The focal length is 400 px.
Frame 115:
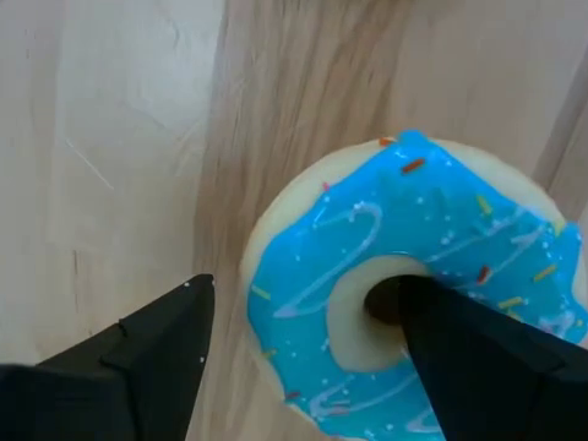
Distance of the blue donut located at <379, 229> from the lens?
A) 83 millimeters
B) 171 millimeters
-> A)
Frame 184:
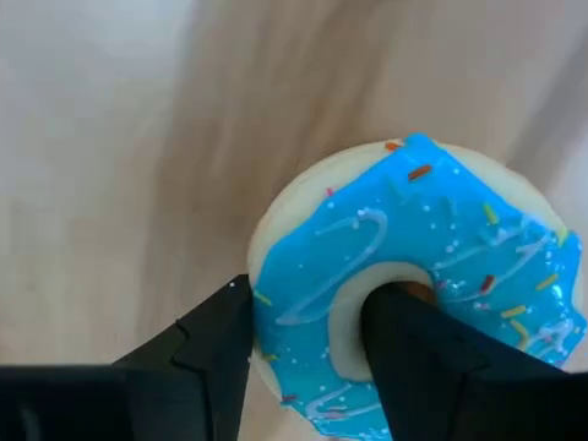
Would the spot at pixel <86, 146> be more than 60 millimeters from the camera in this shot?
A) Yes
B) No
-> A)
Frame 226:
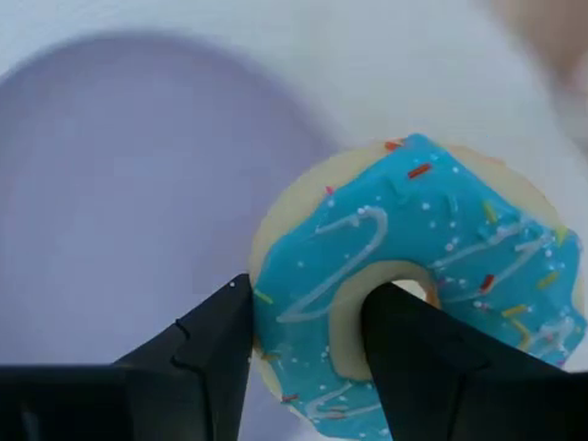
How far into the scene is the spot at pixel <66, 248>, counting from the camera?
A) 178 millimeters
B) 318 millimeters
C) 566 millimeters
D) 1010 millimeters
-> A)
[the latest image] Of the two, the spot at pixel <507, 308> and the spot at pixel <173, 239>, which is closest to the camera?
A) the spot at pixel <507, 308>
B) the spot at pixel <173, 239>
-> A)
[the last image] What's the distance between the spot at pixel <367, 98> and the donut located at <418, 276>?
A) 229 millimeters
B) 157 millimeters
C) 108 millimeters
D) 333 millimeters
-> C)
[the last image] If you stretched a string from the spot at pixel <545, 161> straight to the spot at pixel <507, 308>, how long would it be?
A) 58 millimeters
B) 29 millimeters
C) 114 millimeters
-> C)
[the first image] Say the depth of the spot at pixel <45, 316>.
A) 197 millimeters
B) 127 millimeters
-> B)
